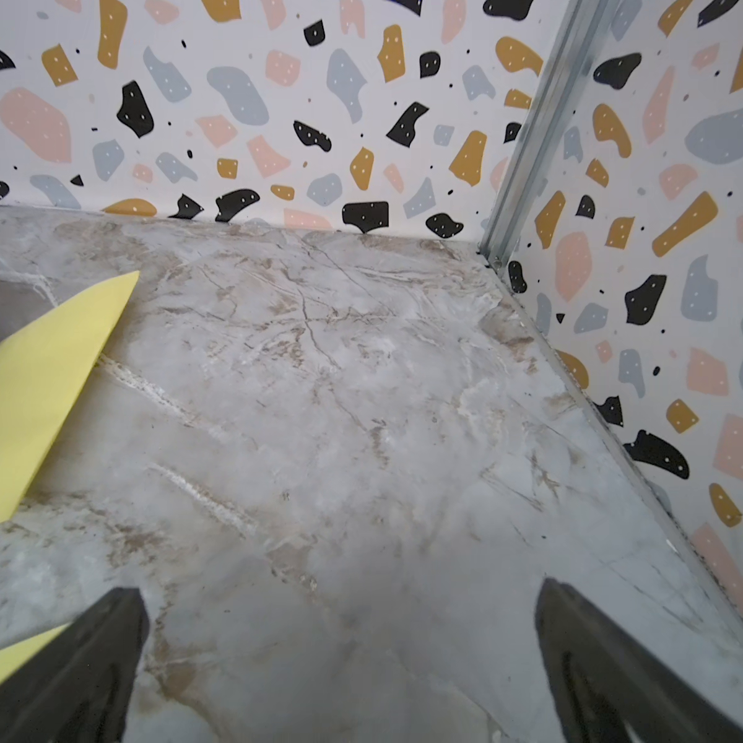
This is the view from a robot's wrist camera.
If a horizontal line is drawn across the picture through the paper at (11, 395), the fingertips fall below it.
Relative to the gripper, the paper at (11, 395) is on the left.
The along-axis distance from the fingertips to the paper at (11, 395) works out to 5.5 in.
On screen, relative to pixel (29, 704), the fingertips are higher.
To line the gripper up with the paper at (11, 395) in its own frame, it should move 7.4 in to the left and 1.1 in down.
